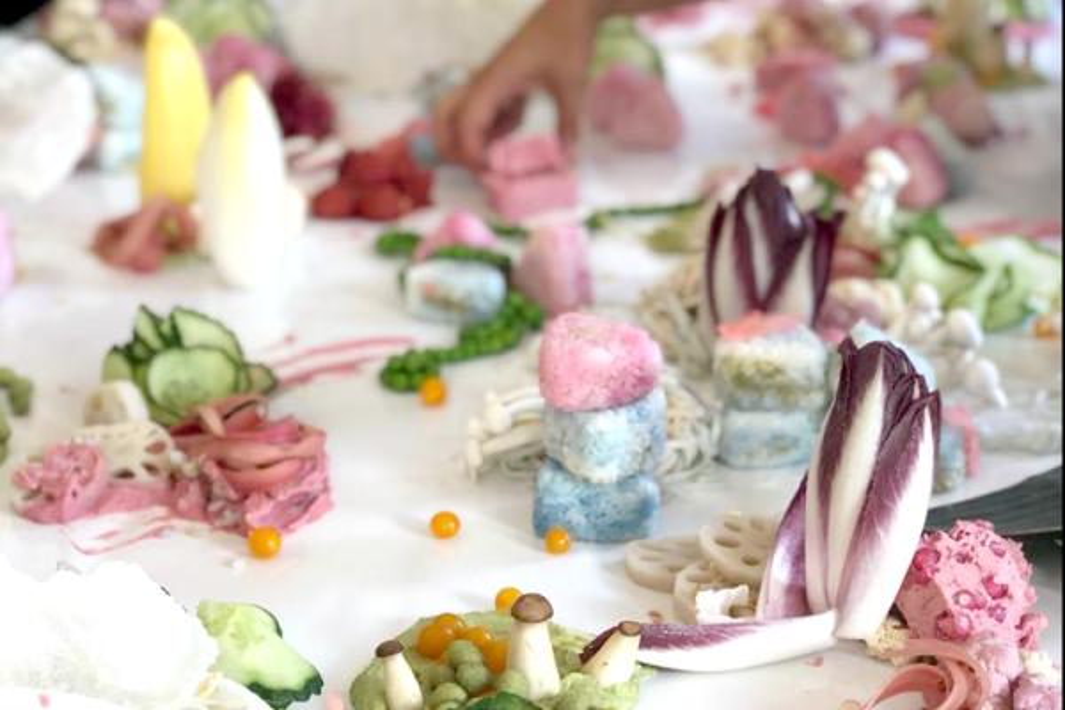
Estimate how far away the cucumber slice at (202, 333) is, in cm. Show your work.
Edges: (170, 311), (244, 359)
Actual size ≈ 4.4 cm
Size in pixels = √((244 − 170)² + (359 − 311)²) = 88 px
Focal length ≈ 2630 px
Depth = focal length × actual size ÷ size in pixels = 2630 × 4.4 ÷ 88 = 131.5 cm
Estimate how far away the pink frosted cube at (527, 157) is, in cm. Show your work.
Edges: (486, 165), (566, 156)
Actual size ≈ 4.9 cm
Size in pixels = √((566 − 486)² + (165 − 156)²) = 81 px
Depth = focal length × actual size ÷ size in pixels = 2630 × 4.9 ÷ 81 = 159.1 cm
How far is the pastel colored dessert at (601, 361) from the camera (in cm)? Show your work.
Edges: (538, 361), (663, 361)
Actual size ≈ 5.6 cm
Size in pixels = 663 − 538 = 125 px
Depth = focal length × actual size ÷ size in pixels = 2630 × 5.6 ÷ 125 = 117.8 cm
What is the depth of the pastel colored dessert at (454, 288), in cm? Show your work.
Edges: (402, 286), (506, 295)
Actual size ≈ 5.7 cm
Size in pixels = √((506 − 402)² + (295 − 286)²) = 104 px
Depth = focal length × actual size ÷ size in pixels = 2630 × 5.7 ÷ 104 = 144.1 cm
